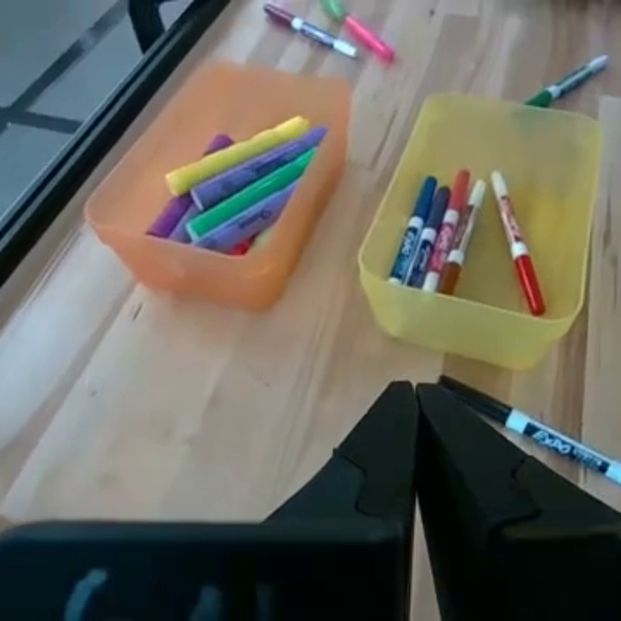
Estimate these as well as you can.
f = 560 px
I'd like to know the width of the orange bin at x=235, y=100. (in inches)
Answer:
6 in
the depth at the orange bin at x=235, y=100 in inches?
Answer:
18 in
